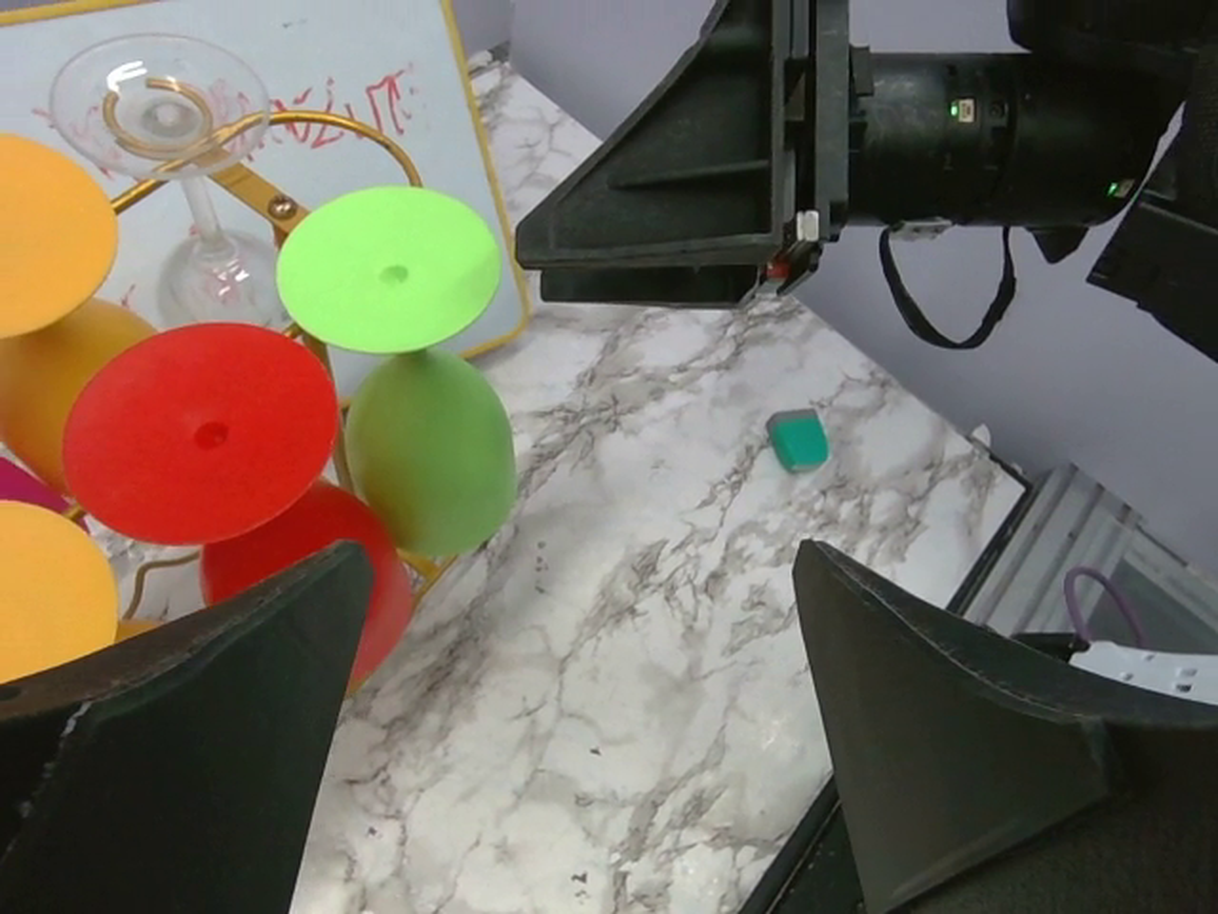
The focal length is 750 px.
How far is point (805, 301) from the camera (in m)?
0.80
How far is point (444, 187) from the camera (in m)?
0.56
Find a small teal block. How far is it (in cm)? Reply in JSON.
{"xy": [796, 433], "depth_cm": 65.3}
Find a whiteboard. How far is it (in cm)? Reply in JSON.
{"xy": [373, 61], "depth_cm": 49.9}
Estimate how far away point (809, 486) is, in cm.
65.3
